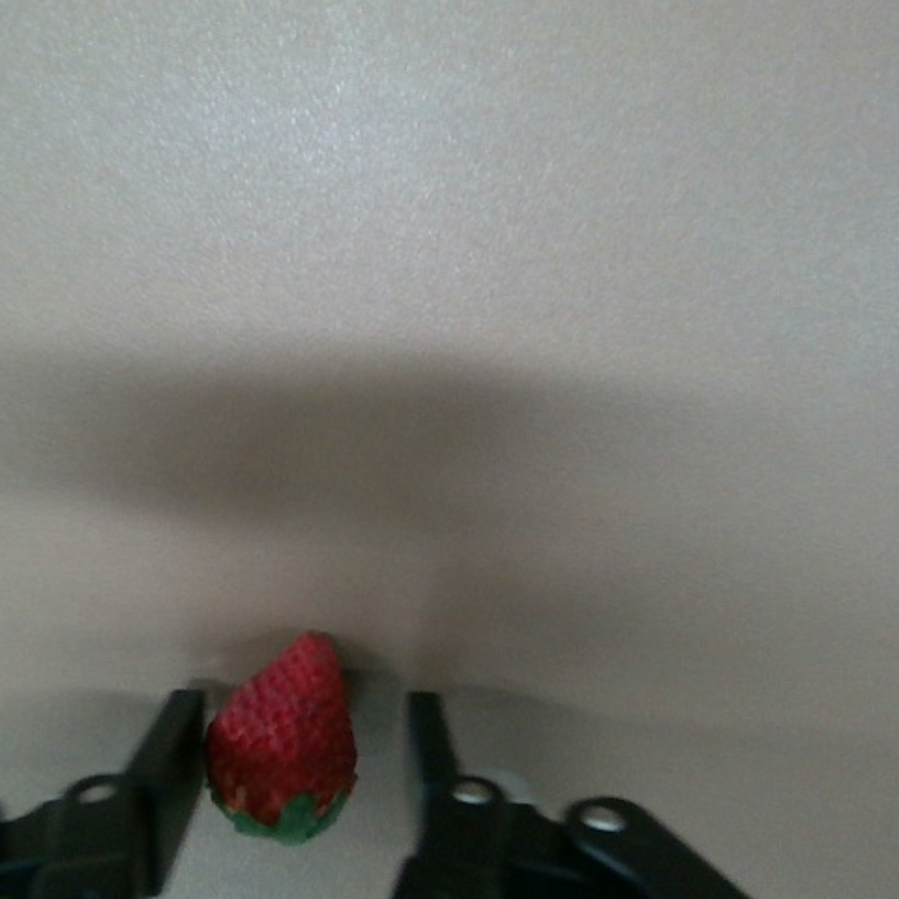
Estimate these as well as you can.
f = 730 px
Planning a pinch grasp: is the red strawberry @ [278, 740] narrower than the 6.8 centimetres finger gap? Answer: yes
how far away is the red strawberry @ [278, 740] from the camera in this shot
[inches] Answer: 5.1 inches
